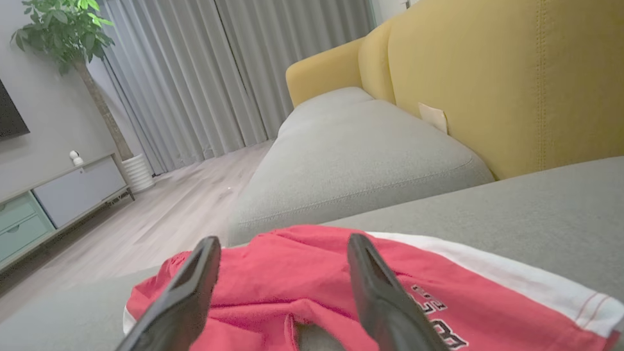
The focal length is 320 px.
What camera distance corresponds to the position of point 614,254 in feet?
0.809

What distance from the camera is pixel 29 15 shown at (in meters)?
2.759

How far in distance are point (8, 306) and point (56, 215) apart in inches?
31.03

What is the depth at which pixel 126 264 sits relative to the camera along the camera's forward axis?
1.501 m

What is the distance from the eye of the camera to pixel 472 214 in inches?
14.10

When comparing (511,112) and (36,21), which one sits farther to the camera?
(36,21)

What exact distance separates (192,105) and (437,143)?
360.3 centimetres

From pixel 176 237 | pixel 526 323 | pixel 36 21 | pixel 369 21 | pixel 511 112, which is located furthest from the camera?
pixel 369 21

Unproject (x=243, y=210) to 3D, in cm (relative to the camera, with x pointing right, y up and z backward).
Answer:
(-15.3, -7.8, -68.8)

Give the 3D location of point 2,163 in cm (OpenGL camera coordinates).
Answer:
(-234.1, 11.0, -214.6)

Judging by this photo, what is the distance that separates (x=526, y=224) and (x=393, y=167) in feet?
1.138

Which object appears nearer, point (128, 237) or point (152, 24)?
point (128, 237)

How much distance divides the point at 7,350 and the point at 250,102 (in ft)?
11.910

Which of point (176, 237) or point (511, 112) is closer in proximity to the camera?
point (511, 112)

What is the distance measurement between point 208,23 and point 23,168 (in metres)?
2.325

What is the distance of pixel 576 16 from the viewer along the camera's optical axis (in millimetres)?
469

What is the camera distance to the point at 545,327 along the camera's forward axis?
0.181 m

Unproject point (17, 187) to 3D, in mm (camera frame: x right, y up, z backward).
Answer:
(-2291, -69, -2210)

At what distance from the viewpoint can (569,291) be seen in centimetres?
19.2

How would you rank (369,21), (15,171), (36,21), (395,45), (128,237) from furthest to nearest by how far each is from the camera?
1. (369,21)
2. (36,21)
3. (15,171)
4. (128,237)
5. (395,45)

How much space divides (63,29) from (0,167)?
1.410m

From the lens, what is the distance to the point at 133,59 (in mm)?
3661

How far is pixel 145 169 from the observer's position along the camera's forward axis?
3.321m
